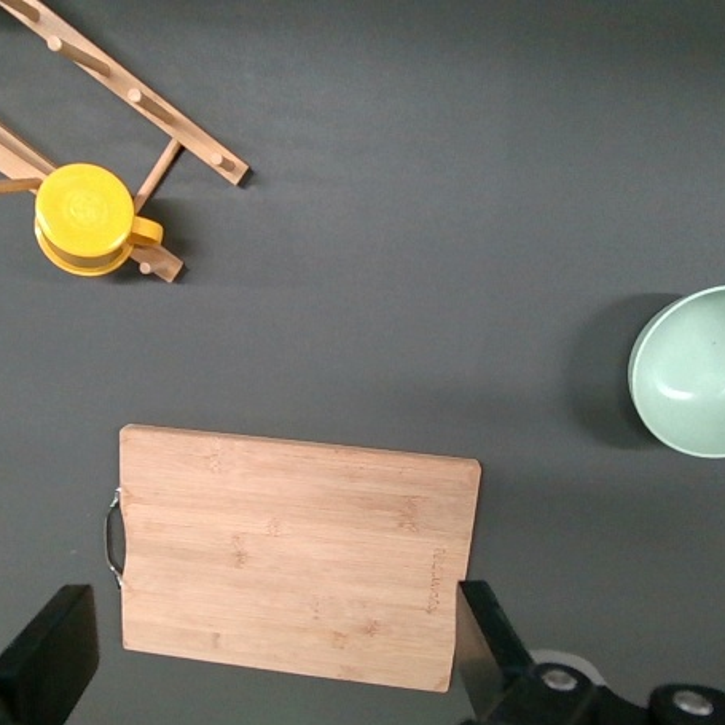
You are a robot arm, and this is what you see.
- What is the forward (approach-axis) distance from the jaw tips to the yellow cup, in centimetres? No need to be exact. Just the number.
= 29
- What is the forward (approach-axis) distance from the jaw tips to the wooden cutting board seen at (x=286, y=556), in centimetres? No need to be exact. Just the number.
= 41
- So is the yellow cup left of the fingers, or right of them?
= left
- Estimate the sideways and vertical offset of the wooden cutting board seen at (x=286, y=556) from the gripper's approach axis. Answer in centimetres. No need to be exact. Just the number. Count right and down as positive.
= [-2, 13]
